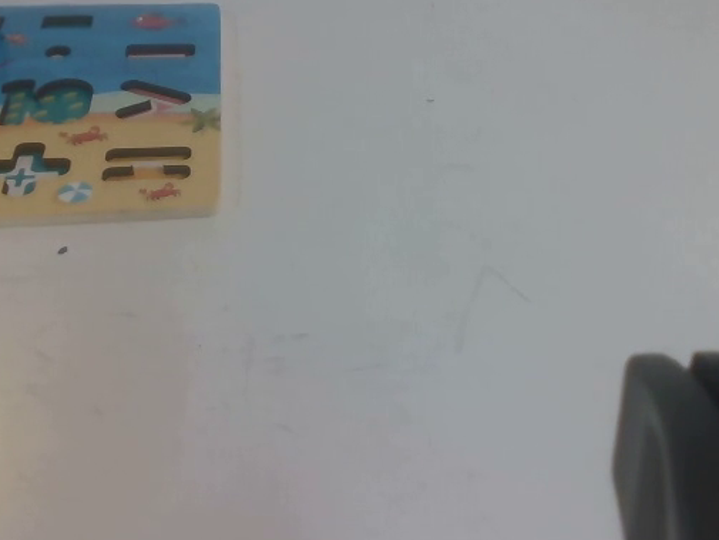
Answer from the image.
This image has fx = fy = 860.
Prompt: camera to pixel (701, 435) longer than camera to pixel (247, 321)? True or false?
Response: false

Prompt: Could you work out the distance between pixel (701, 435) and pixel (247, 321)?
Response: Looks like 22.0 centimetres.

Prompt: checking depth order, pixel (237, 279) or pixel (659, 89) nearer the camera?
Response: pixel (237, 279)

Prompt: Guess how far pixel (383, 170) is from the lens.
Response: 36.4 centimetres from the camera.

